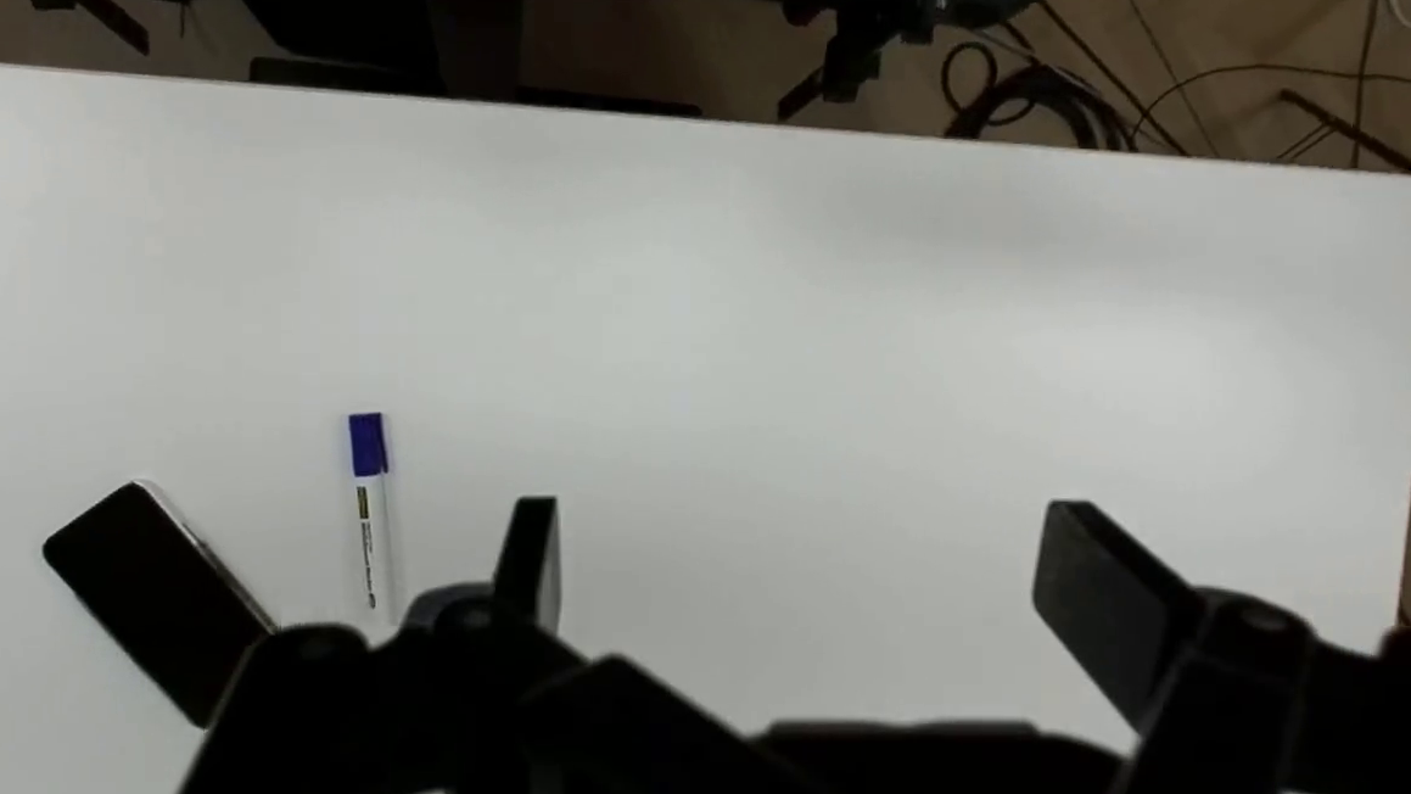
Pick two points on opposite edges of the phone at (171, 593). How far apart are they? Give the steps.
Real size ≈ 7.5 cm
Opposite edges: (117, 641), (214, 556)
Apparent size = √((214 − 117)² + (641 − 556)²) = 129 px
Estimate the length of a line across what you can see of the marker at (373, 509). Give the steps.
Real size ≈ 12.3 cm
Opposite edges: (365, 414), (382, 611)
Apparent size = √((382 − 365)² + (611 − 414)²) = 198 px
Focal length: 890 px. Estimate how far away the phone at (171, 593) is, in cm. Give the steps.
Depth = focal length × real size ÷ apparent size = 890 × 7.5 ÷ 129 = 51.7 cm
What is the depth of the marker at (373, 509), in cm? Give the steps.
Depth = focal length × real size ÷ apparent size = 890 × 12.3 ÷ 198 = 55.3 cm
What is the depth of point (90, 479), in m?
0.52
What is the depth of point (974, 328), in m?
0.59
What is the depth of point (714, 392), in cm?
57.2
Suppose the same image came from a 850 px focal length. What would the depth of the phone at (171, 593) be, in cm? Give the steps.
Depth = focal length × real size ÷ apparent size = 850 × 7.5 ÷ 129 = 49.4 cm
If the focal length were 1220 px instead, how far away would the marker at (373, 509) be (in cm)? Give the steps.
Depth = focal length × real size ÷ apparent size = 1220 × 12.3 ÷ 198 = 75.8 cm
